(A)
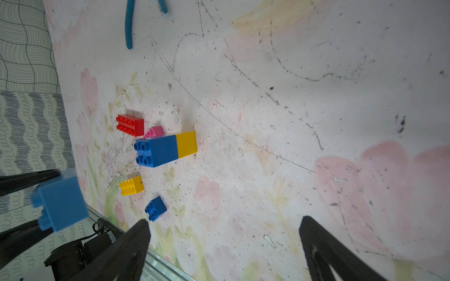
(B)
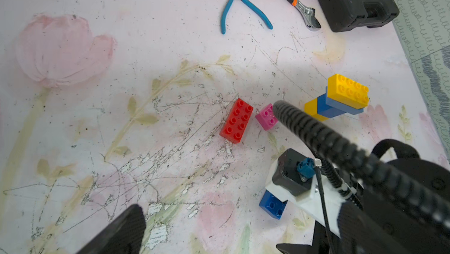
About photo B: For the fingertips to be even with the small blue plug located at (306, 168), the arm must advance 9.4 centimetres.
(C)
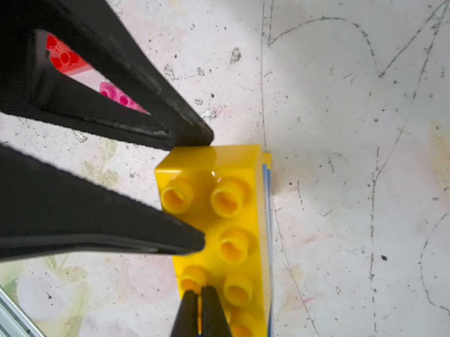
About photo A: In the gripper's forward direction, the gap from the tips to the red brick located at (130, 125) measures 21.5 centimetres.
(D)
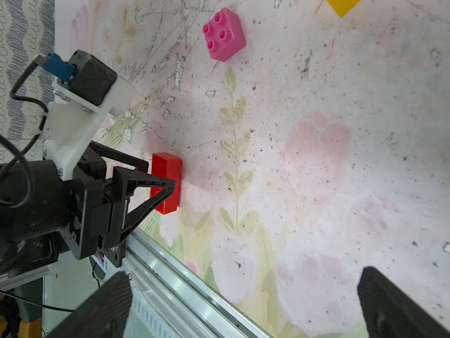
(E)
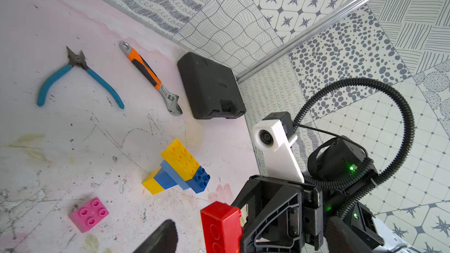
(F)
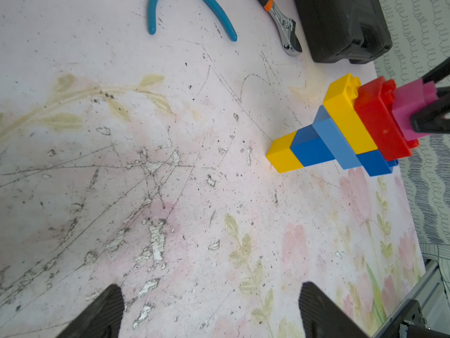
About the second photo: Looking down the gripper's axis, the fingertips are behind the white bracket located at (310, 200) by 7.6 centimetres.
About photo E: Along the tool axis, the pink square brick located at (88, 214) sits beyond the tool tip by 12.0 centimetres.
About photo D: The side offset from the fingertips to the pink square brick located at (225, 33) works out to 1.7 centimetres left.
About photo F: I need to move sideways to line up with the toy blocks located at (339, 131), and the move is 12.4 centimetres right.
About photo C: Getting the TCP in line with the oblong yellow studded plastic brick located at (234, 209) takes 1.1 centimetres right and 3.7 centimetres up.
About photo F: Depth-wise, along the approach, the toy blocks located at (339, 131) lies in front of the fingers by 13.9 centimetres.
